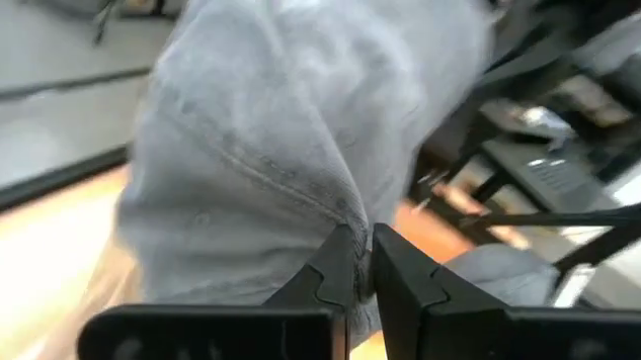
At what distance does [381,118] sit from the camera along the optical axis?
0.144 m

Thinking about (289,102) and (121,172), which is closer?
(289,102)

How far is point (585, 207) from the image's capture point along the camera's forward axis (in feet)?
3.326

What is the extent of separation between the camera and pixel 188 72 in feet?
0.420

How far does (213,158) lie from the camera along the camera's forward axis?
121 mm

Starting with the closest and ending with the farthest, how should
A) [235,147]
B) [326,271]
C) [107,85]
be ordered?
[326,271] → [235,147] → [107,85]

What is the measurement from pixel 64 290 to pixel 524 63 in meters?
0.470

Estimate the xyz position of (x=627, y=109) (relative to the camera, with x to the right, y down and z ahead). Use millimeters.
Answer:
(221, -51, 233)

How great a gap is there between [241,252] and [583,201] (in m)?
1.274

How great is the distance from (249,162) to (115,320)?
87mm

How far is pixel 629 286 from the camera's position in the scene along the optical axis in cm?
279.1

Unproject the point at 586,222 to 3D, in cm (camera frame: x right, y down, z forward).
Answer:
(52.1, 8.4, 63.0)

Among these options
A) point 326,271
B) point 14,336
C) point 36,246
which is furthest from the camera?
point 36,246

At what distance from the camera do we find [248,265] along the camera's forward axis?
0.401 feet

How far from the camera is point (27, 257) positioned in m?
0.338

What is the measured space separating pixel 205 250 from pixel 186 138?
43 millimetres

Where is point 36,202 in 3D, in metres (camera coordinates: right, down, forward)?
(-0.332, 0.027, 0.382)

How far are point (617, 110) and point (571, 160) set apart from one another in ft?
4.416

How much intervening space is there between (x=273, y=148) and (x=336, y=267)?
0.059m

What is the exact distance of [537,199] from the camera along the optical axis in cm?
96.8

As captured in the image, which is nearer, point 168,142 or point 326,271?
point 326,271

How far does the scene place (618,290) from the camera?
2.650 metres

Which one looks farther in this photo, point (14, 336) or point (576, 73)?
point (14, 336)
